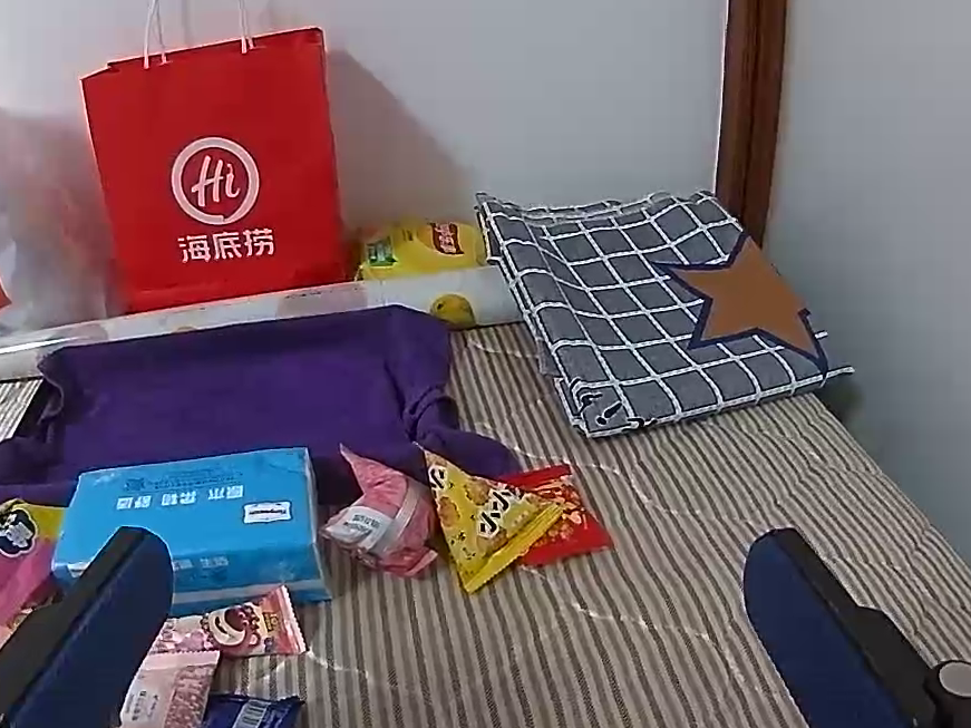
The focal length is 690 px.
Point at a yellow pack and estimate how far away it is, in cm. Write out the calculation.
Position in the image: (493, 521)
Edges: (457, 574), (495, 480)
Apparent span = √((495 − 457)² + (574 − 480)²) = 101 px
Real span ≈ 6.0 cm
Depth = focal length × real span ÷ apparent span = 690 × 6.0 ÷ 101 = 41.0 cm
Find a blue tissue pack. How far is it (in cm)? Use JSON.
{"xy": [233, 521], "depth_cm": 35.4}
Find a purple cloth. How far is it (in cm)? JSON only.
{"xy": [362, 380], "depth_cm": 56.6}
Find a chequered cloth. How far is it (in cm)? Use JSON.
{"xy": [611, 320], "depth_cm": 58.5}
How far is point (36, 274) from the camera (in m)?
0.57
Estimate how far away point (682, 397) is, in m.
0.50
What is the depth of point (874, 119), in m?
0.54
